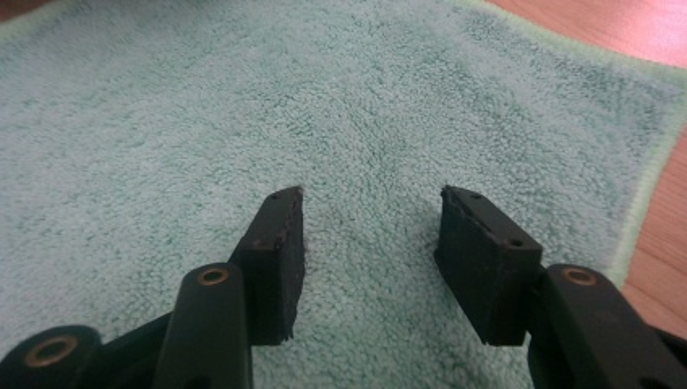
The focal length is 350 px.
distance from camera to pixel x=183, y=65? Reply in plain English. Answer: That's 0.146m.
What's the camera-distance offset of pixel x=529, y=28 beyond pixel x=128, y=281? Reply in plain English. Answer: Pixel x=529, y=28 is farther by 0.066m.
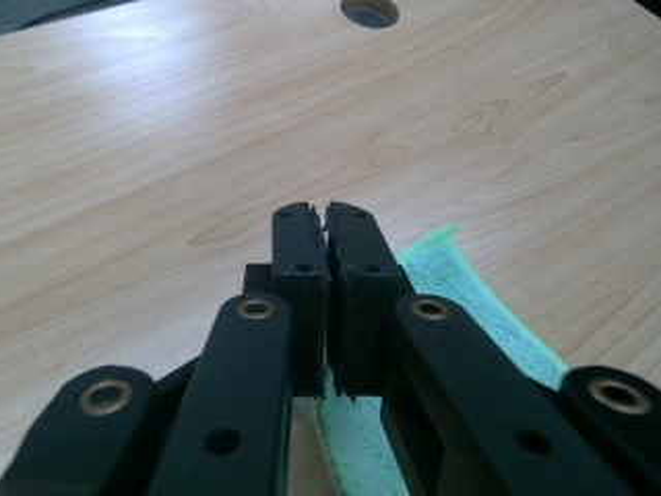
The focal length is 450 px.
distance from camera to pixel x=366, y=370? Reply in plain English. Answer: That's 0.089m.
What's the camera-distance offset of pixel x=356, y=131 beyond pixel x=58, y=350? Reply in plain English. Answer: Pixel x=356, y=131 is farther by 0.103m.
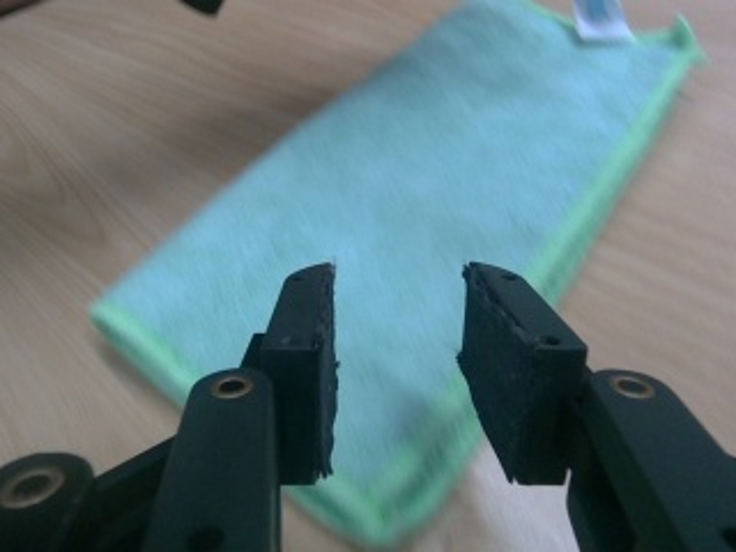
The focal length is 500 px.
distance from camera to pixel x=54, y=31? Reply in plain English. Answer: That's 0.354m.
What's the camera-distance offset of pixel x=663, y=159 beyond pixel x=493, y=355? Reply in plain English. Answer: Pixel x=663, y=159 is farther by 0.112m.
